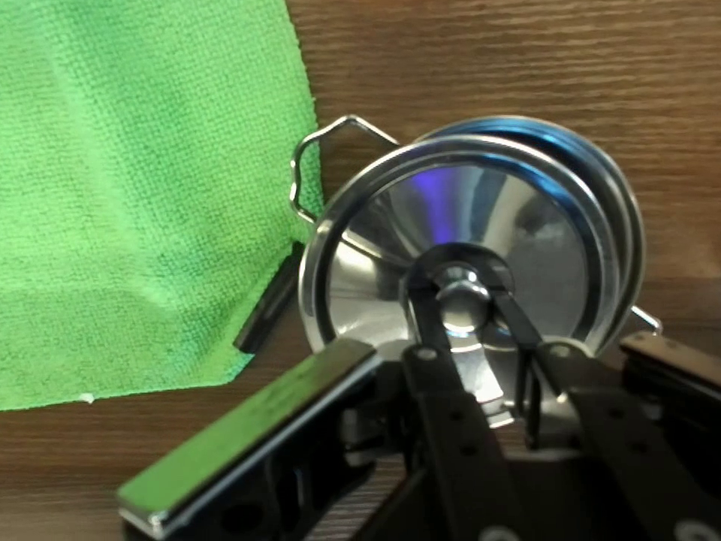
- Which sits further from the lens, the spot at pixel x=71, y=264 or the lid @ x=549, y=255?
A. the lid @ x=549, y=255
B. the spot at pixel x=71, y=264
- B
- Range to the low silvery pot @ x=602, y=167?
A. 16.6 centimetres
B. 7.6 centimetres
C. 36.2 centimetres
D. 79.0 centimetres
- A
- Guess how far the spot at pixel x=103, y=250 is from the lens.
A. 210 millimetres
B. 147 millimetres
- A
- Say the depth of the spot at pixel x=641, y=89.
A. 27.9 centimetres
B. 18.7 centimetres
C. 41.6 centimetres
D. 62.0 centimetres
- B
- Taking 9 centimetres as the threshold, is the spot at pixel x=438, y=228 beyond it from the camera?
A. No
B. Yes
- B
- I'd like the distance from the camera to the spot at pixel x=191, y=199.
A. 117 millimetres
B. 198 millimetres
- B
